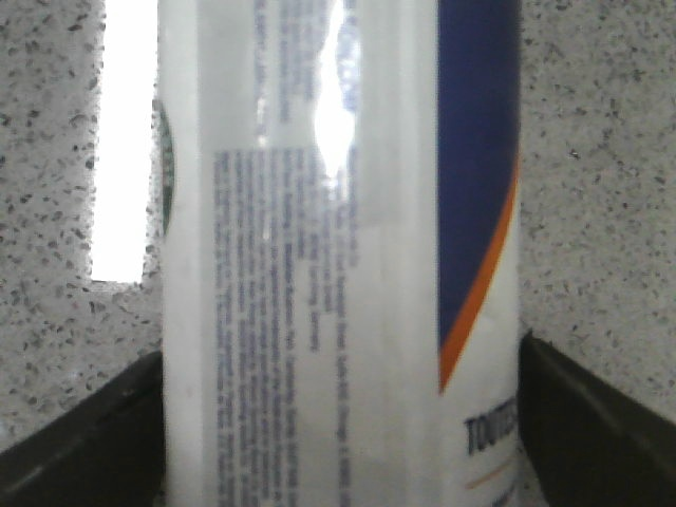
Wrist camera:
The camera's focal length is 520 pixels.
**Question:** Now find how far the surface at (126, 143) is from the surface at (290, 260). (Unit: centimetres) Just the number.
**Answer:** 8.7

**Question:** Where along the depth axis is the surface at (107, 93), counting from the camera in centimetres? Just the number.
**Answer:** 13.8

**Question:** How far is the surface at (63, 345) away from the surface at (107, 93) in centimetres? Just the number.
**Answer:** 6.8

